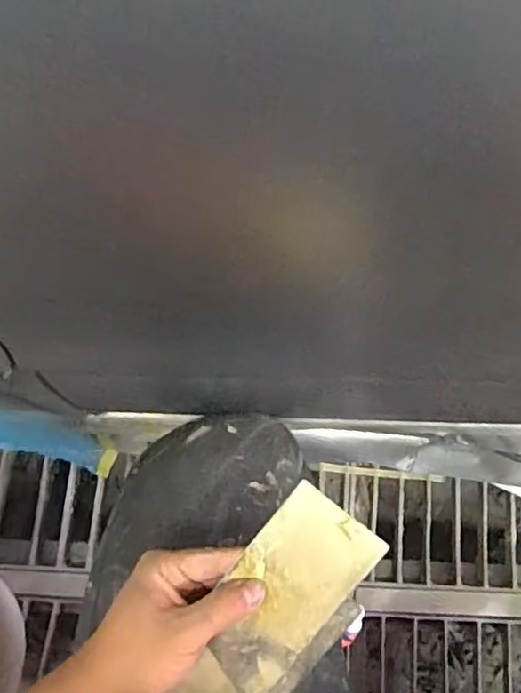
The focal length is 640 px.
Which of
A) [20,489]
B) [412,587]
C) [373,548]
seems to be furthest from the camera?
[20,489]

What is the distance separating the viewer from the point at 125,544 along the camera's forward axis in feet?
1.665

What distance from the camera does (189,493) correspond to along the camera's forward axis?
0.507 metres

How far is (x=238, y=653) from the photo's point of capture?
413mm

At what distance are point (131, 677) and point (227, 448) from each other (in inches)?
7.69

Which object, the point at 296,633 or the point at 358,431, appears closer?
the point at 296,633

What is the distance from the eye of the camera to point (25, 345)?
20.13 inches

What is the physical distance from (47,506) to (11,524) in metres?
0.152

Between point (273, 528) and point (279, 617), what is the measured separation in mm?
61

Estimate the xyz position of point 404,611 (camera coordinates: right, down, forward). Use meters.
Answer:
(0.189, 0.348, 0.791)

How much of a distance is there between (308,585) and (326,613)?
0.89 inches

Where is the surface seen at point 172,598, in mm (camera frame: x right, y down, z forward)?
(-57, 165, 405)

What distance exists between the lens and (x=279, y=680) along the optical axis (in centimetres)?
41.1

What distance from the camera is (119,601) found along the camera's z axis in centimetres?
42.0

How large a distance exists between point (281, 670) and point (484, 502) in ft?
1.726

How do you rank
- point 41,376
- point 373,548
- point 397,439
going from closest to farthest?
point 373,548 → point 41,376 → point 397,439

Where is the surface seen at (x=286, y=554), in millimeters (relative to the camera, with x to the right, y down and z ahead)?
(18, 141, 417)

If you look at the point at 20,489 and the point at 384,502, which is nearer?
the point at 384,502

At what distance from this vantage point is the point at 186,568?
0.418m

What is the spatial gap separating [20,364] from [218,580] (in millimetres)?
232

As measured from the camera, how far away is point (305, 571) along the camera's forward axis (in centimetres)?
41.5

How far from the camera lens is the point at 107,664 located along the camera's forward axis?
1.302 ft

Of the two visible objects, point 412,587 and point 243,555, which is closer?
point 243,555
